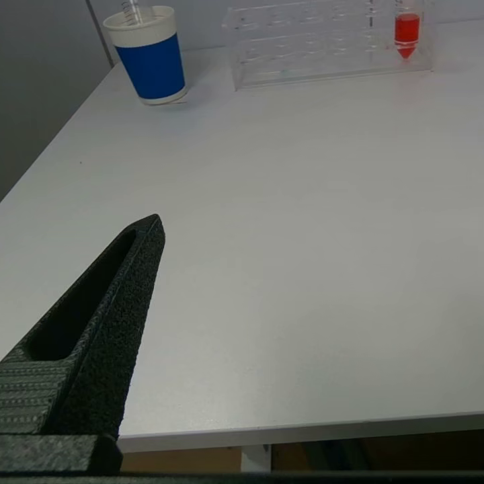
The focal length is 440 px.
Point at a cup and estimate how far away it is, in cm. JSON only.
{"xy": [146, 41], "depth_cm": 47.0}
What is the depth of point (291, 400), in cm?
23.1
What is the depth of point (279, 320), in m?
0.270
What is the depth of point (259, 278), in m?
0.297
